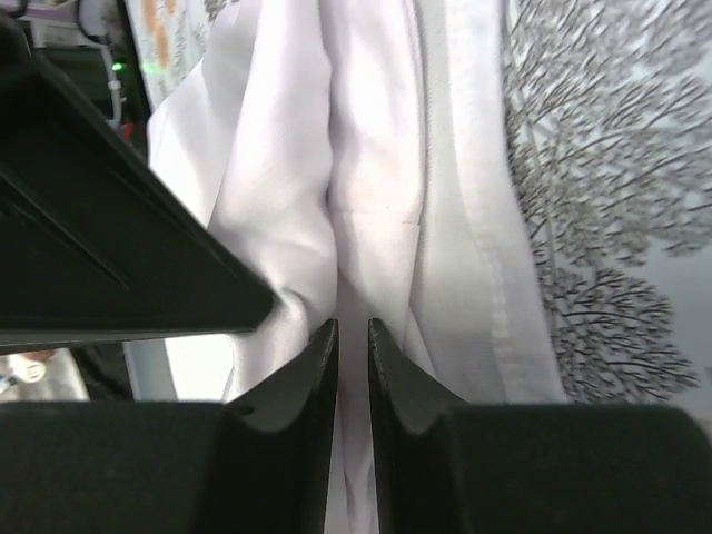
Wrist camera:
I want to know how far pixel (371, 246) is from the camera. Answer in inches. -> 5.6 in
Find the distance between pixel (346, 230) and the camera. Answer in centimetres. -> 14.9 cm
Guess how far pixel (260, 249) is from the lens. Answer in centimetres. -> 13.6 cm
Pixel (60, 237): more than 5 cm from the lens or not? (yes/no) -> Yes
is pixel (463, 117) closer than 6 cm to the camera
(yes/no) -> No
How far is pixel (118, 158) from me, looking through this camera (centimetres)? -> 10.6 cm
